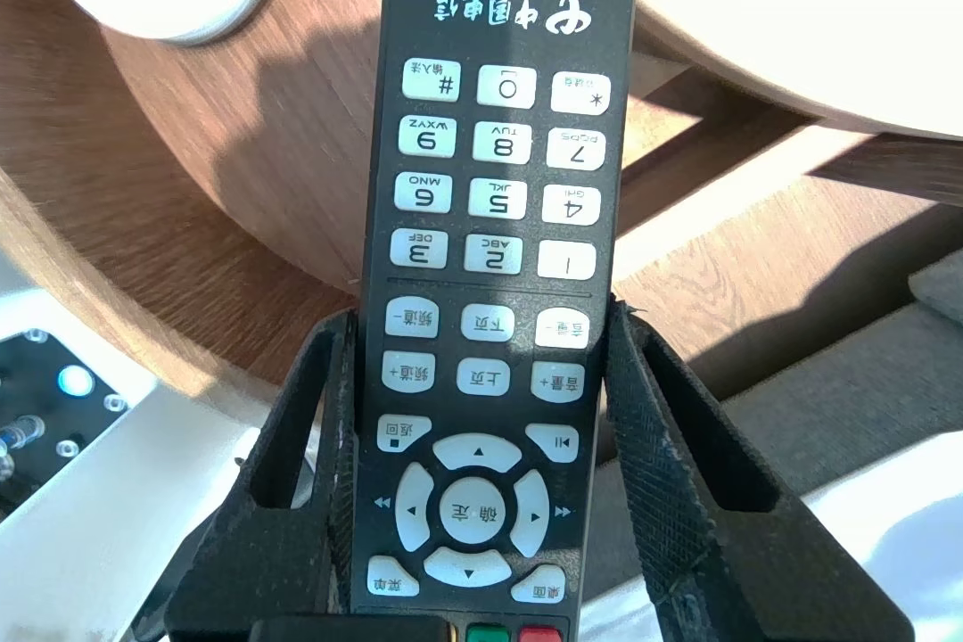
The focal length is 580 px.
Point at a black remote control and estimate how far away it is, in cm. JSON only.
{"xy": [492, 267], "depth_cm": 11.0}
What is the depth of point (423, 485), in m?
0.113
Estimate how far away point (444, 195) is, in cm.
10.9
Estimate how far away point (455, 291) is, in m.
0.110
